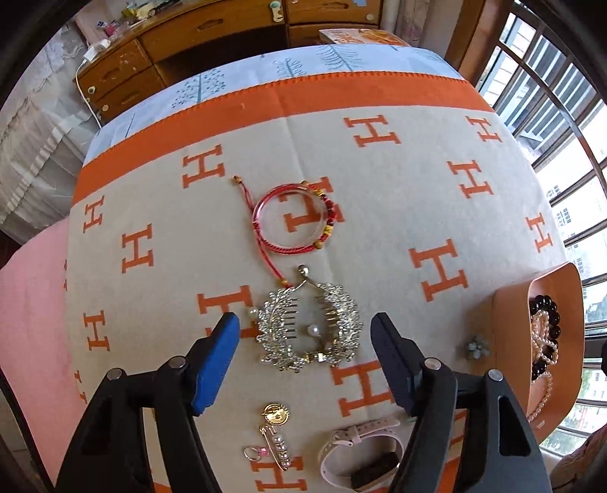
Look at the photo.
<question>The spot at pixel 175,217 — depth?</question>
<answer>193 mm</answer>
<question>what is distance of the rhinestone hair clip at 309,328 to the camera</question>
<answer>163 mm</answer>
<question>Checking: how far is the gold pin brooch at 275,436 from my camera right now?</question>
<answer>142 mm</answer>
